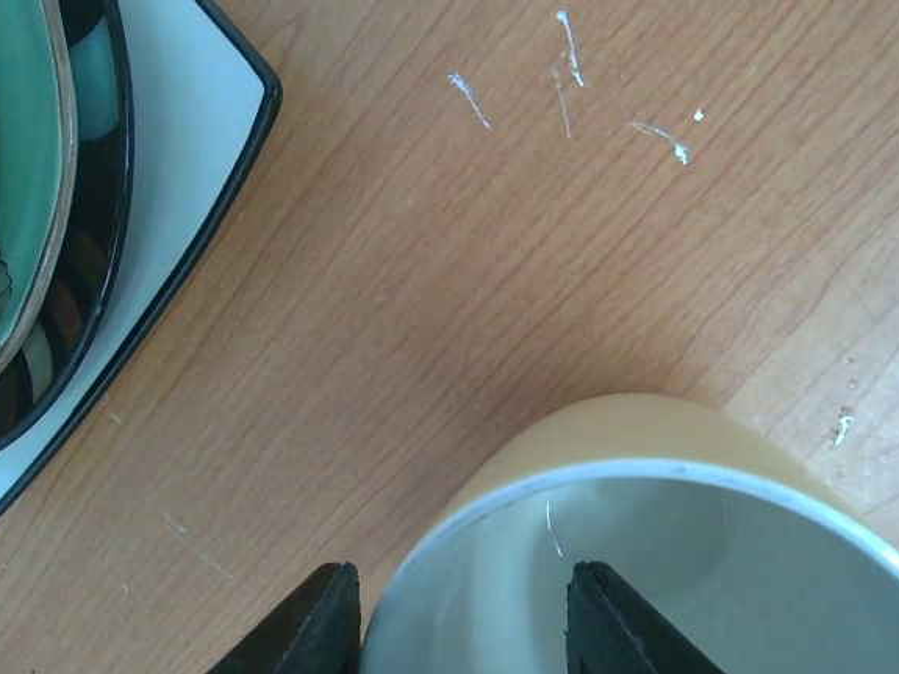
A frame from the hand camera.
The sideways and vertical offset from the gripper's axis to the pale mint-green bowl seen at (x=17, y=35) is eleven centimetres left and nine centimetres up.
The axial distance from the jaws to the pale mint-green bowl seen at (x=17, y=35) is ten centimetres.
